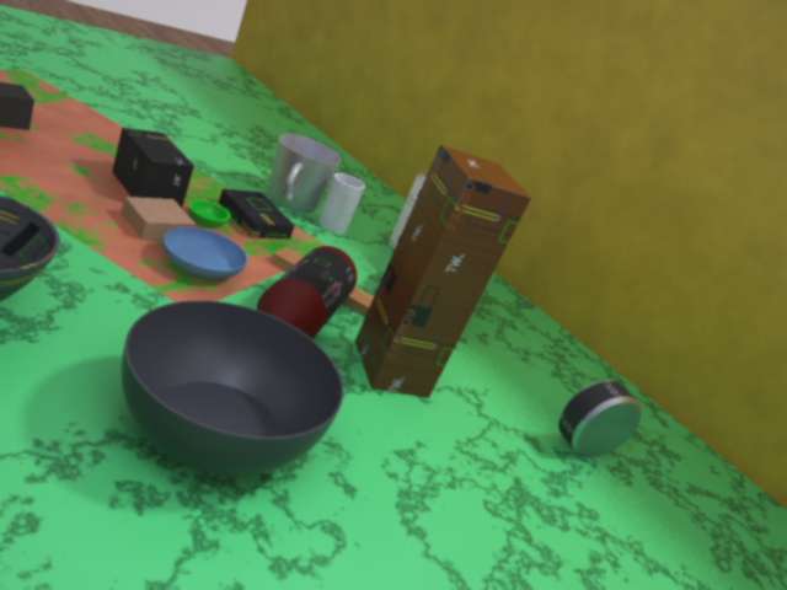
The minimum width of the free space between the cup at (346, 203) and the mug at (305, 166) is 0.8 centimeters.
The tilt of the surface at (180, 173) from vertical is 0 deg.
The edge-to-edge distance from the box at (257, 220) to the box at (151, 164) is 6.6 centimeters.
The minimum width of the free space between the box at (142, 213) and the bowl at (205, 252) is 1.1 centimeters.
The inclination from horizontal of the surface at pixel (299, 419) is 51 deg.
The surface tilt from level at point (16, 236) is 61 deg.
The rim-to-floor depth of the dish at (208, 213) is 1.3 centimeters.
